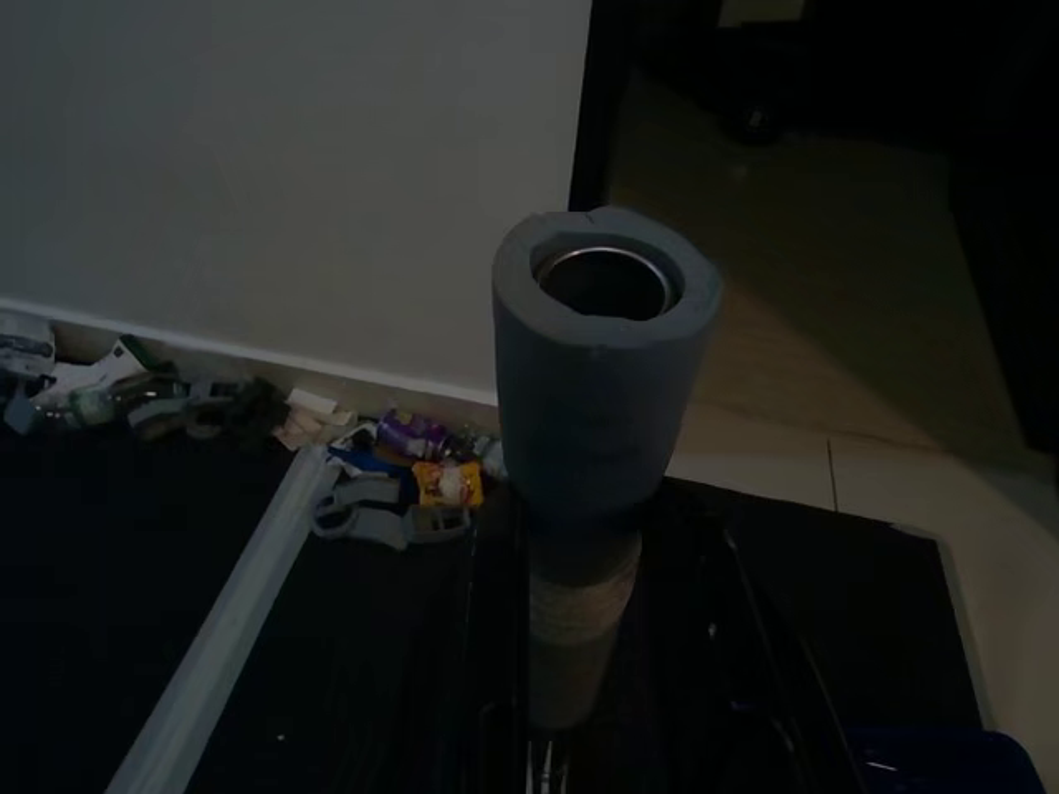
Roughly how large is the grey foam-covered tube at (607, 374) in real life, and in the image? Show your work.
Physical size ≈ 4.0 cm
Edge pixels: (607, 209), (607, 513)
Size in pixels = 513 - 209 = 304 px
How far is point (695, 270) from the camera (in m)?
0.080
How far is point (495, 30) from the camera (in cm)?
37.9
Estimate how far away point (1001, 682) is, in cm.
57.1
